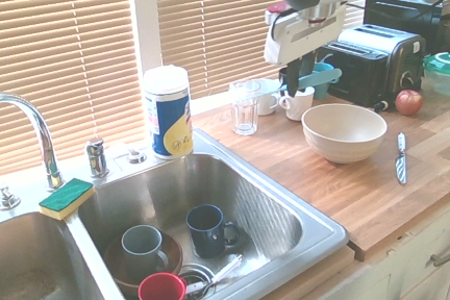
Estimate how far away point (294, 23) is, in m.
0.700
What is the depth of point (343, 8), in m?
0.764
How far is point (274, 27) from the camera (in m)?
0.692
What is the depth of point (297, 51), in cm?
74.0
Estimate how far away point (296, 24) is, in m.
0.704
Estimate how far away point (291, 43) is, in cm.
71.7
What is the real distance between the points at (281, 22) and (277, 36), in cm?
2.6
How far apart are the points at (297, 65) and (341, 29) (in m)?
0.124
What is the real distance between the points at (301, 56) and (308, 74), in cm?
6.0
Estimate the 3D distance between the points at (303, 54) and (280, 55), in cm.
8.2
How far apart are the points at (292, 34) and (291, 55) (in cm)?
3.9
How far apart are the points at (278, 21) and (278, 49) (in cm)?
4.7
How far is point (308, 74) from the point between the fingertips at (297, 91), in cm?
4.2
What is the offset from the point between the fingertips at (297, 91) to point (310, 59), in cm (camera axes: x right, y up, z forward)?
1.6, 6.0, -3.8
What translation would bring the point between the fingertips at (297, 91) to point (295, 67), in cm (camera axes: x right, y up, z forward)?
-1.9, 4.5, -5.6
